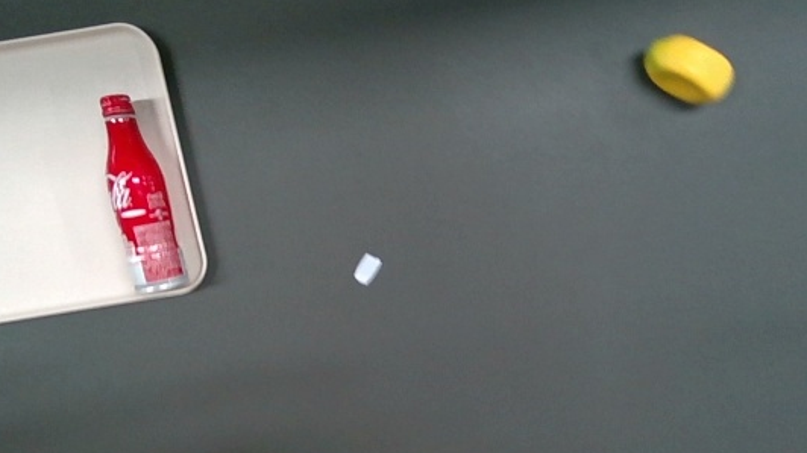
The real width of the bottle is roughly 0.05m.
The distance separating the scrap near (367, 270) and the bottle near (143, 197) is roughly 0.23m.
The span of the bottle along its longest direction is 0.19m.
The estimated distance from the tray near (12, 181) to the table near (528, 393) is 0.59m.
